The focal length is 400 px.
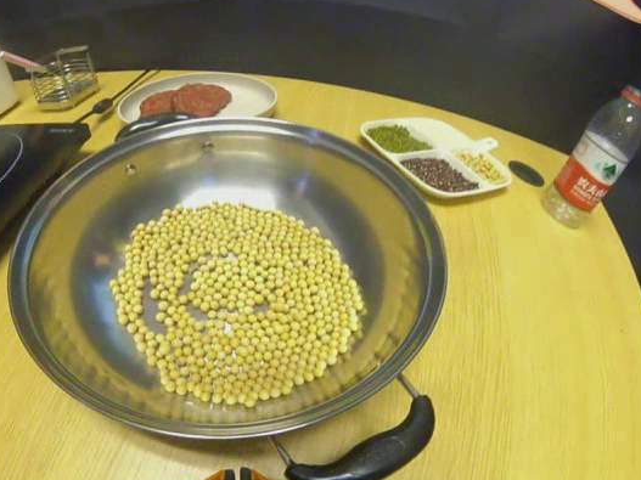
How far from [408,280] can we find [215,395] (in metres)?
0.143

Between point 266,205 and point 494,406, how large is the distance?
24.9 cm

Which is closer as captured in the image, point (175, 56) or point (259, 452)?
point (259, 452)

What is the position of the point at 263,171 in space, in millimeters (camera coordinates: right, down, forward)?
(-46, -66, 323)

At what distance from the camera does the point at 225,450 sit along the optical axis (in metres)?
0.191

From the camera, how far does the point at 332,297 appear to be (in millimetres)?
267

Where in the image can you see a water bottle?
[597, 161]

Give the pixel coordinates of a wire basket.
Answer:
(66, 77)

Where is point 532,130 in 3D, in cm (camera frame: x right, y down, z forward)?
(38.7, -24.0, 60.8)

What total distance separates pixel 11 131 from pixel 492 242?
0.543 metres

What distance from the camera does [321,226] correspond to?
310 millimetres

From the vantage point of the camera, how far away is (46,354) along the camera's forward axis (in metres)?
0.151

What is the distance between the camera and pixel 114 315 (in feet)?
0.743

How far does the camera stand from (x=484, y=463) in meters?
0.203

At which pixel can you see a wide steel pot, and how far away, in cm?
[66,232], 22.9 cm

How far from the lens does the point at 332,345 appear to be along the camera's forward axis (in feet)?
0.785

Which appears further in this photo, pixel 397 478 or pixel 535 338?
pixel 535 338

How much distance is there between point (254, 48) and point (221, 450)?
660 millimetres

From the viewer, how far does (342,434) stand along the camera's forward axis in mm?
210

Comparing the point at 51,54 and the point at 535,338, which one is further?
the point at 51,54
